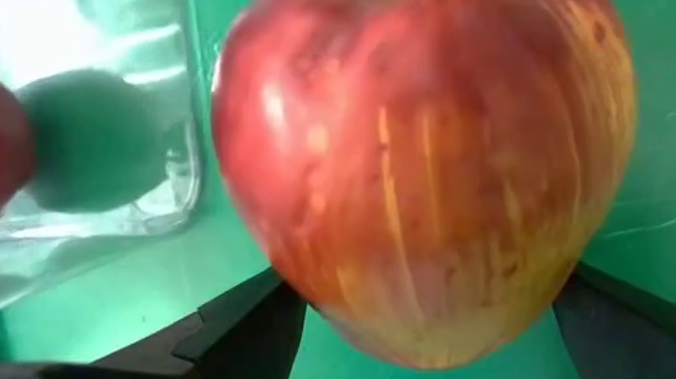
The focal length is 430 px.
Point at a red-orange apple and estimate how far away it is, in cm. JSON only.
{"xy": [419, 163], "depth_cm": 5.9}
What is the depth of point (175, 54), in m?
0.14
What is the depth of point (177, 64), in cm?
14.4
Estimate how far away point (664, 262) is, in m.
0.11
